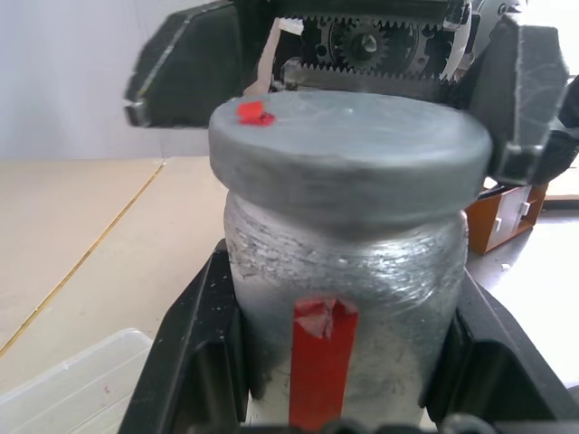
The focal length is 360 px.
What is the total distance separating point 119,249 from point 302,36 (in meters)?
0.346

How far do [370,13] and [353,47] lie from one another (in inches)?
0.40

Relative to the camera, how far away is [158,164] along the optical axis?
1.942 ft

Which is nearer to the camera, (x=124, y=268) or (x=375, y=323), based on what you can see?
(x=375, y=323)

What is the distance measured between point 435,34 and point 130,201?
0.460m

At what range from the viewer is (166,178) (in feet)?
1.779

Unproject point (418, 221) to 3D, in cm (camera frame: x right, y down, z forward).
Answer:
(1.9, 0.0, 5.2)

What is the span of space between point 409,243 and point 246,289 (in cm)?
2.8

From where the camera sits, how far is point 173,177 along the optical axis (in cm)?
54.5

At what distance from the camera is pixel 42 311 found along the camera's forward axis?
0.305 metres

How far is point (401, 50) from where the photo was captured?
104 mm

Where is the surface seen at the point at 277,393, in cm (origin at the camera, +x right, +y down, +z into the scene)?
(-0.2, 3.3, 6.7)

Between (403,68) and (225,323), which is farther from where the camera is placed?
(403,68)

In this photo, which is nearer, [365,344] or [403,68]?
[365,344]

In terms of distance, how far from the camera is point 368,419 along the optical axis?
0.216ft

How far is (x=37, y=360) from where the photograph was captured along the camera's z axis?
259 millimetres

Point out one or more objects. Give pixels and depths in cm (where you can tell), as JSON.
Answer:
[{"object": "jar", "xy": [344, 296], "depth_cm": 5.5}, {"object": "box", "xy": [68, 381]}]

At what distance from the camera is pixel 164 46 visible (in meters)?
0.067
